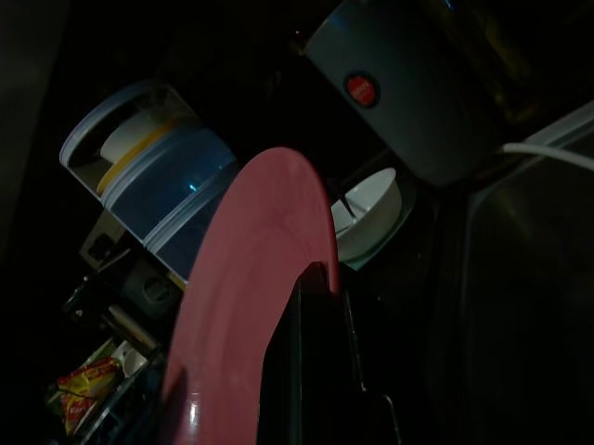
closer to viewer the point at 220,154 vs the point at 452,155	the point at 452,155
spatial distance the point at 208,181 to the point at 338,188	8.5 inches
depth of the point at 338,188	23.3 inches
larger camera distance the point at 274,341 or the point at 208,181	the point at 208,181
